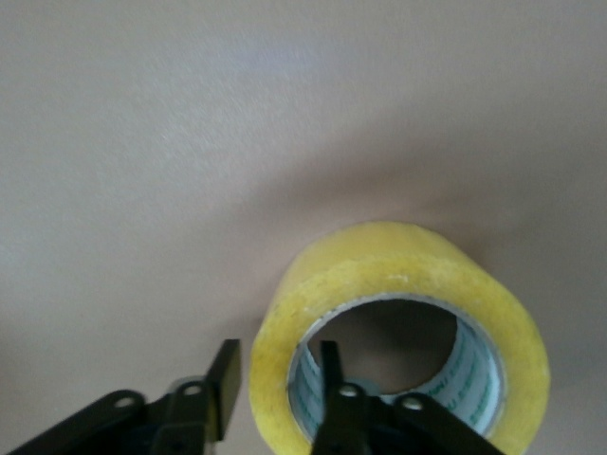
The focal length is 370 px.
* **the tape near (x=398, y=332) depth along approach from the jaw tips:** 2.3 cm
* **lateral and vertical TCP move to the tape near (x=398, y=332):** Right 5.8 cm / up 0.4 cm
